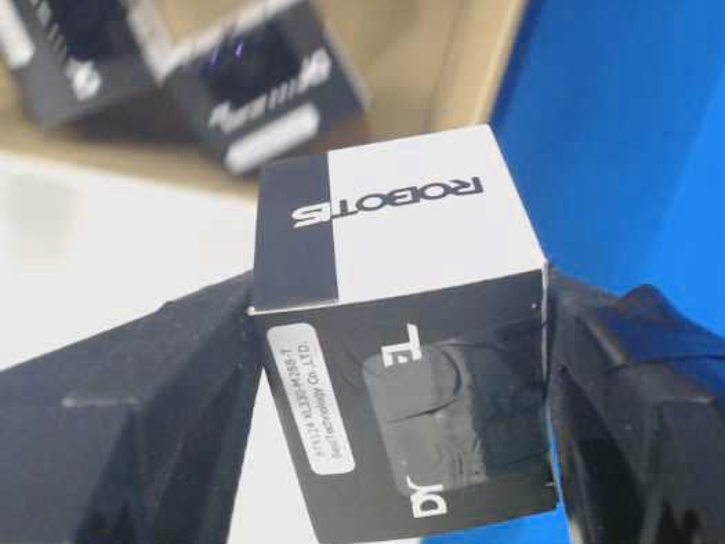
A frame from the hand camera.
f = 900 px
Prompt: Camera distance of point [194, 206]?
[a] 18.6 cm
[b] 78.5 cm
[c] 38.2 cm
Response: c

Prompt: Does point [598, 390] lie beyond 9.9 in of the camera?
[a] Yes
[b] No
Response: b

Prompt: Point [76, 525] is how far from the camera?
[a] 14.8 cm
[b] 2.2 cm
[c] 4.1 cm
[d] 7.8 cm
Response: d

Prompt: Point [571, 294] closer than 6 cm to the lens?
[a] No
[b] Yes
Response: a

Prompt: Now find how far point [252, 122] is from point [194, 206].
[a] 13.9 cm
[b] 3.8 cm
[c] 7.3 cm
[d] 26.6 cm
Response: c

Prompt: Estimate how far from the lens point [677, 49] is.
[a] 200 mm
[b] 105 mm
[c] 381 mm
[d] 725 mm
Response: c

